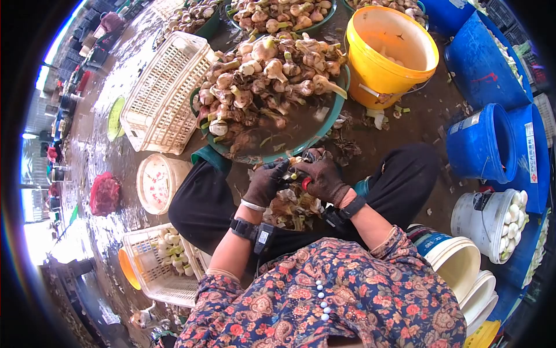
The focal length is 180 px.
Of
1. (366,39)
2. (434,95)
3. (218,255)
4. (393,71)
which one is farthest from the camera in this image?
(434,95)

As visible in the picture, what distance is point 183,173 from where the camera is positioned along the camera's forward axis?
0.642m

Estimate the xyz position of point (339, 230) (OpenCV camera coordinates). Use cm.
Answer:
(10.7, 12.4, 38.9)

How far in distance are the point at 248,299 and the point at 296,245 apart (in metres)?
0.239

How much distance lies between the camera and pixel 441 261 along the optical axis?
0.312 metres

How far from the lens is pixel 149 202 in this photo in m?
0.621

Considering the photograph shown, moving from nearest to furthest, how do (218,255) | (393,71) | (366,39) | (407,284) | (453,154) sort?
(407,284) → (218,255) → (393,71) → (453,154) → (366,39)

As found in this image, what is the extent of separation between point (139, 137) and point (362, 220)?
3.127ft

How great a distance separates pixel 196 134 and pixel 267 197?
2.120 ft

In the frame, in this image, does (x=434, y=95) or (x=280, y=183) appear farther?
(x=434, y=95)

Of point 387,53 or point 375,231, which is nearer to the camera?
point 375,231

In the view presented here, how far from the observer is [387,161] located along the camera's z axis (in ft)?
1.376

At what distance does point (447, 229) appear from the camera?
62.2 cm

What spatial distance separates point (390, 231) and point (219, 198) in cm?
43.9

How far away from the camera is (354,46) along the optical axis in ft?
1.309

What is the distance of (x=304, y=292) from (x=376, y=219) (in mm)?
227

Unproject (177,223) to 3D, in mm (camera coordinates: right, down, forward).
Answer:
(-293, 120, 375)

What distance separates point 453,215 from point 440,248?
1.354 feet

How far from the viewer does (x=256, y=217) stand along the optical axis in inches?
14.57

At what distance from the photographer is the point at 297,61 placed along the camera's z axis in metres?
0.480

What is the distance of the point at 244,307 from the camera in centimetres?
17.2

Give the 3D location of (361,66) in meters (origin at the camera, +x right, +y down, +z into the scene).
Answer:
(0.212, -0.339, 0.448)

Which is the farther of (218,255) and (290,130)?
(290,130)
